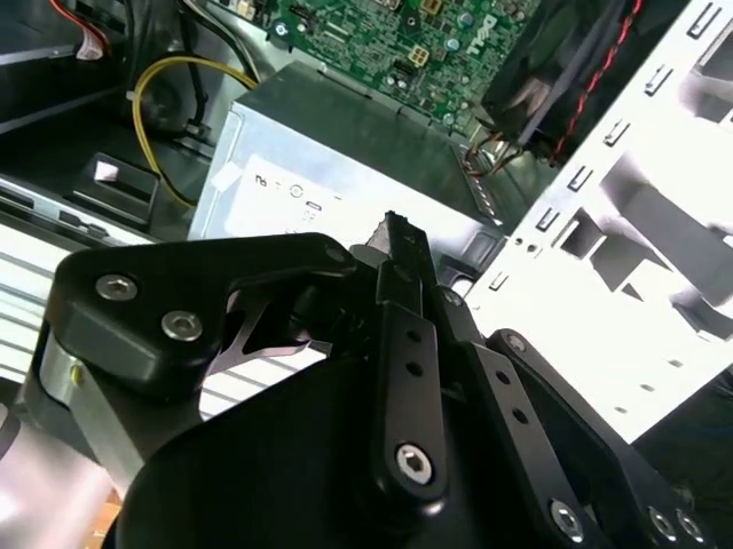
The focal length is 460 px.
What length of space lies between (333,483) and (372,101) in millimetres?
312

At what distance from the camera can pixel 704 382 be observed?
18.82 inches

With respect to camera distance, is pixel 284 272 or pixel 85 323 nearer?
pixel 85 323

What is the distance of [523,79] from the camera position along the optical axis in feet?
0.81

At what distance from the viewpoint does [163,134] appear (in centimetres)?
35.5

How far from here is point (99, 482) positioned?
0.41 metres

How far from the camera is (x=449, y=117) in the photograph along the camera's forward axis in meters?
0.33

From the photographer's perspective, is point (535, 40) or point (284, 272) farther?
point (535, 40)

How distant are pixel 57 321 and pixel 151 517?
0.04m

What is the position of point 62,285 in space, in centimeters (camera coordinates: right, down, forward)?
(-4.9, 0.2, 7.3)

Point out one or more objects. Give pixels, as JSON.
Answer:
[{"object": "yellow cable", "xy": [139, 105]}]

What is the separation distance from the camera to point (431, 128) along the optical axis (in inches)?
13.56

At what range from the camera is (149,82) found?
13.28 inches

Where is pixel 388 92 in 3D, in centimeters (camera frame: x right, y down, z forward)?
(1.7, -12.8, 32.3)

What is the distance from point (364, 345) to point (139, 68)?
1.068ft

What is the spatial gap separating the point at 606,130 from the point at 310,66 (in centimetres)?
21.9

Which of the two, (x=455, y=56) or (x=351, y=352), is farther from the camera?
(x=455, y=56)

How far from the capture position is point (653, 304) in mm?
423
